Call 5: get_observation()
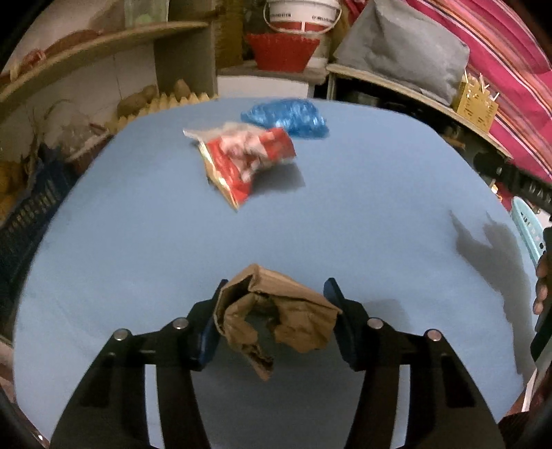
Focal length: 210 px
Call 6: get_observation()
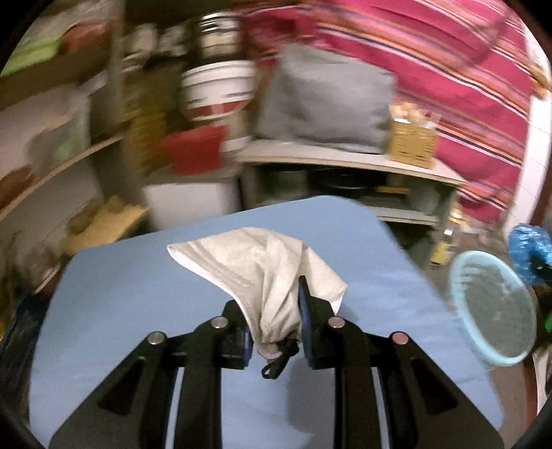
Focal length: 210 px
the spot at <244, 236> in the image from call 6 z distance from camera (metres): 0.132
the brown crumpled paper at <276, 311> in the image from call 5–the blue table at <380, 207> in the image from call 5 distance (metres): 0.153
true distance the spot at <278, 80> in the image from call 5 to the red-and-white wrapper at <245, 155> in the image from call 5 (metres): 0.511
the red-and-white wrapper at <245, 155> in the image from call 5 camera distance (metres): 0.166
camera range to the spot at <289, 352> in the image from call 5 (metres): 0.110
